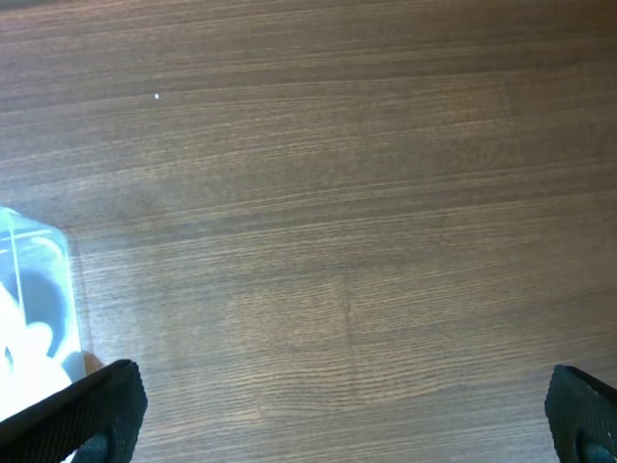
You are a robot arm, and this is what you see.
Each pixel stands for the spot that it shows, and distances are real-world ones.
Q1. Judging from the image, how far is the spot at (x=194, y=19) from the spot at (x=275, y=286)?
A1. 251 millimeters.

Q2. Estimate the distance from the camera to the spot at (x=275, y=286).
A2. 336 millimeters.

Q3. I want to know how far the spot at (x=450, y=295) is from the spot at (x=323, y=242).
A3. 111 millimeters.

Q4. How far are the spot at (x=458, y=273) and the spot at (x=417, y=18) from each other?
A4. 234 millimeters.

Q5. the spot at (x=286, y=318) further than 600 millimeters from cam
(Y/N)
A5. N.

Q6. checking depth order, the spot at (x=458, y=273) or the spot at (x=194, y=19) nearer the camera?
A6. The spot at (x=458, y=273).

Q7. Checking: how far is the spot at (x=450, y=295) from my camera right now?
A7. 327 millimeters.

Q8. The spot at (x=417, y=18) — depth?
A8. 373 millimeters.

